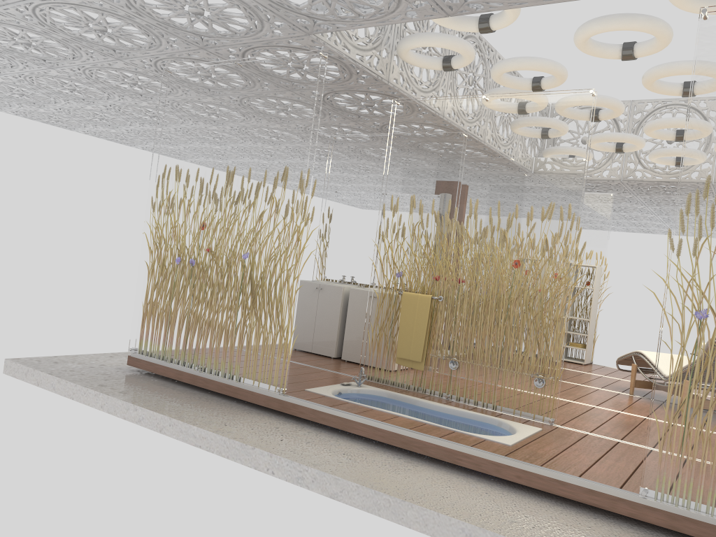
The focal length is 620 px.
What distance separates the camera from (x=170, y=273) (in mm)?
5387

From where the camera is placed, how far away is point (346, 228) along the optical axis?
24.4ft

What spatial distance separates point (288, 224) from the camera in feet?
15.4

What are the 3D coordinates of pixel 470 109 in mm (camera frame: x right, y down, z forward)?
(966, -1361, 5306)

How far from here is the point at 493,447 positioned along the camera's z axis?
391 centimetres

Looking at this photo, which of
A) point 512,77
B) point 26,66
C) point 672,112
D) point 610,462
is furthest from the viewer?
point 672,112

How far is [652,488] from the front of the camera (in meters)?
3.24

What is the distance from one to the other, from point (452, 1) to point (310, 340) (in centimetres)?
404

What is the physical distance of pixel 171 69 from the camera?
5.56m

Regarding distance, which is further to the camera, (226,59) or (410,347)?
(226,59)

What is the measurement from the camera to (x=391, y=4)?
414cm

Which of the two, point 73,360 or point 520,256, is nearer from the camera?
point 520,256

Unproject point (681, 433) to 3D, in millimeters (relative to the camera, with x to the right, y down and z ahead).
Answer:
(1662, 850, 3187)

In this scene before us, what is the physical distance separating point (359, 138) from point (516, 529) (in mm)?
5269

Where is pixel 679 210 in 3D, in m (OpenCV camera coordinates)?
(1.69, -0.31, 3.26)

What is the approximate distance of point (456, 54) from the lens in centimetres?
705

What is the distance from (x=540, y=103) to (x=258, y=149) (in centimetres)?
229

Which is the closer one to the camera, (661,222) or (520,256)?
(520,256)

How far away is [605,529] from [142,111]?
303 inches

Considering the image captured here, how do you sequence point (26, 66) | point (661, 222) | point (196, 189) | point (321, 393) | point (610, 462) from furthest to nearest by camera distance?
point (661, 222) > point (26, 66) > point (196, 189) > point (321, 393) > point (610, 462)

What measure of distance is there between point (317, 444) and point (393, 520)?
3.05ft

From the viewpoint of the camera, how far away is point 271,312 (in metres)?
4.74

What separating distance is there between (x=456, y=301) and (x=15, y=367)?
3.87 metres
